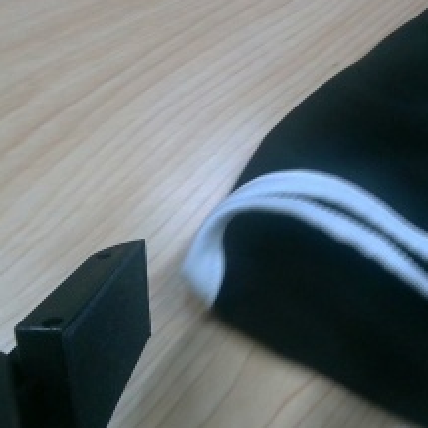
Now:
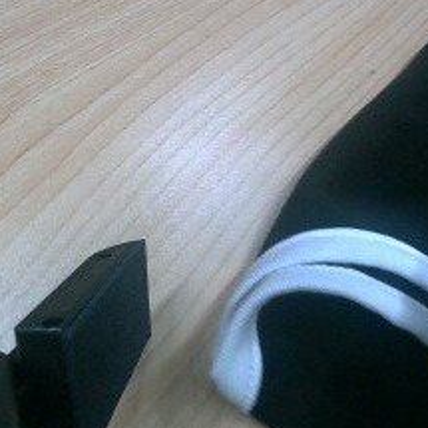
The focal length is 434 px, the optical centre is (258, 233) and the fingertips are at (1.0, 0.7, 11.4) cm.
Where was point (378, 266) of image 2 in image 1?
[335, 199]
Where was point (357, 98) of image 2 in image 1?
[320, 83]
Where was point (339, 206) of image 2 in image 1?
[298, 157]
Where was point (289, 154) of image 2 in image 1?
[260, 127]
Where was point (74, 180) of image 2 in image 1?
[79, 145]
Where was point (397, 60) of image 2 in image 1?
[357, 55]
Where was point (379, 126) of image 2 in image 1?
[333, 100]
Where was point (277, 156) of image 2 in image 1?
[249, 129]
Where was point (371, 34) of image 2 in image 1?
[336, 35]
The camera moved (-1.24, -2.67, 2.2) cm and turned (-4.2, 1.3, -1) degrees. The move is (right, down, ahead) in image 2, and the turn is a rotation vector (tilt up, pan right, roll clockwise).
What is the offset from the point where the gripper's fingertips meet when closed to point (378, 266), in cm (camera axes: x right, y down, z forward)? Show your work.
In image 1: (335, 199)
Lens distortion: small
With the camera's turn undone = (335, 199) rotated by (4.2, -1.3, 1) degrees = (326, 168)
Disparity in y = 168 − 266 = -98 px
Pixels from centre = 168 − 233 = -65 px
Depth = (focal length × move down − pixels from centre × move ahead) / disparity = (434 × (-2.67) − (-65) × 2.2) / (-98) = (-1158.78 − (-143)) / (-98) = -1015.78 / (-98) = 10.4 cm
Right of the camera = (x − centre x) × depth / focal length = (378 − 258) × 10.4 / 434 = 2.9 cm
Down from the camera = (y − centre y) × depth / focal length = (266 − 233) × 10.4 / 434 = 0.8 cm
Offset = (right, down, depth) − fingertips = (2.9, 0.8, 10.4) − (1.0, 0.7, 11.4) = (1.9, 0.1, -1.0) cm
Between the fingers? yes
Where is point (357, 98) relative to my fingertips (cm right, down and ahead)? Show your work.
In image 1: (320, 83)
Lens distortion: small
With the camera's turn undone = (320, 83) rotated by (4.2, -1.3, 1) degrees = (315, 48)
Disparity in y = 48 − 98 = -50 px
Pixels from centre = 48 − 233 = -185 px
Depth = (focal length × move down − pixels from centre × move ahead) / disparity = (434 × (-2.67) − (-185) × 2.2) / (-50) = (-1158.78 − (-407)) / (-50) = -751.78 / (-50) = 15.0 cm
Right of the camera = (x − centre x) × depth / focal length = (357 − 258) × 15.0 / 434 = 3.4 cm
Down from the camera = (y − centre y) × depth / focal length = (98 − 233) × 15.0 / 434 = -4.7 cm
Offset = (right, down, depth) − fingertips = (3.4, -4.7, 15.0) − (1.0, 0.7, 11.4) = (2.4, -5.4, 3.6) cm
Between the fingers? no
